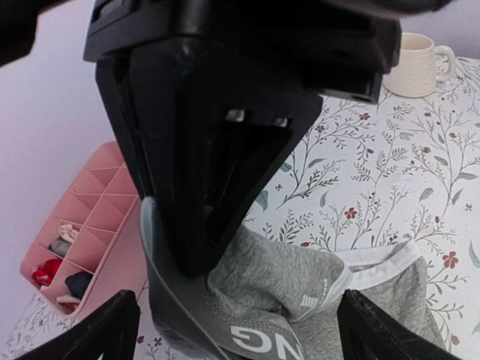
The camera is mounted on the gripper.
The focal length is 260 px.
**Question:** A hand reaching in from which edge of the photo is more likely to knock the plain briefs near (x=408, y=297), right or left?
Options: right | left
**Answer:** right

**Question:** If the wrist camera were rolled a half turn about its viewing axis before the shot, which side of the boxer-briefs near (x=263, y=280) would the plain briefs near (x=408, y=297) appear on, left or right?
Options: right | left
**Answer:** left

